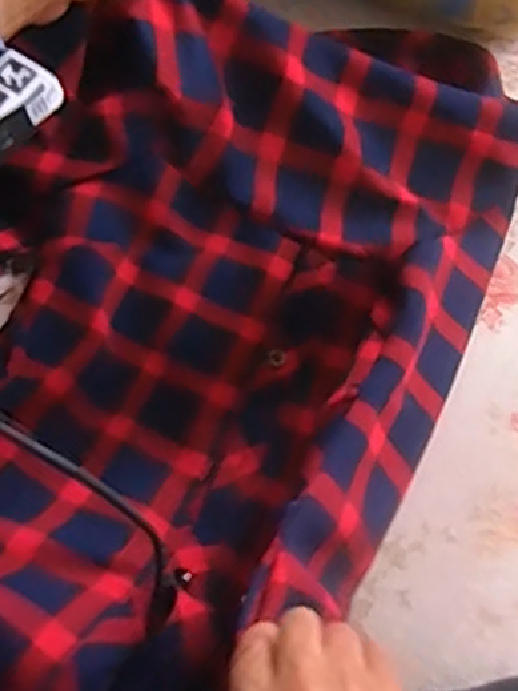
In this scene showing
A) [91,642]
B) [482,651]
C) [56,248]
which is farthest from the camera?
[56,248]

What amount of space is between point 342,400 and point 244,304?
157 mm

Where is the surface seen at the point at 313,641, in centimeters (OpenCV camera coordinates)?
(2.7, 13.0, 41.8)

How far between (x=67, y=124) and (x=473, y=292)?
0.37 metres

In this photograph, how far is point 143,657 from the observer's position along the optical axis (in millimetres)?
525

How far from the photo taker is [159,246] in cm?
74.3

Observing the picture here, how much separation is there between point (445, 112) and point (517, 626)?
0.37 meters

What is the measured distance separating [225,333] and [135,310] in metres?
0.08

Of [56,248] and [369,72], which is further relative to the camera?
[56,248]

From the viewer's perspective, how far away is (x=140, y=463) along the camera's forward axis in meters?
0.67

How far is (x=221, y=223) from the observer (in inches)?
29.18

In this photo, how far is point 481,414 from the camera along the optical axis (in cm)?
65.1

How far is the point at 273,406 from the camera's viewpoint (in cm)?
67.8

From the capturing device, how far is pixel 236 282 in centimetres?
72.1

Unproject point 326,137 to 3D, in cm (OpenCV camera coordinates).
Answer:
(4.9, -15.1, 60.9)

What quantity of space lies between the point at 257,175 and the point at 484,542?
30.3 centimetres

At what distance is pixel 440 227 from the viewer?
2.104 feet

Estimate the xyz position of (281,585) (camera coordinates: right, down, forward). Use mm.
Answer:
(15, 124, 490)

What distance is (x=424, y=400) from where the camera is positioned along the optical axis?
0.64 meters

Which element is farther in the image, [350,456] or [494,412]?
[494,412]

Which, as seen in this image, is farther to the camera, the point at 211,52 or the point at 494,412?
the point at 494,412

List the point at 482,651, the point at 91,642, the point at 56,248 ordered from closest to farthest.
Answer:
the point at 91,642 → the point at 482,651 → the point at 56,248

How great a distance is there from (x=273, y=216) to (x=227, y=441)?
175 millimetres
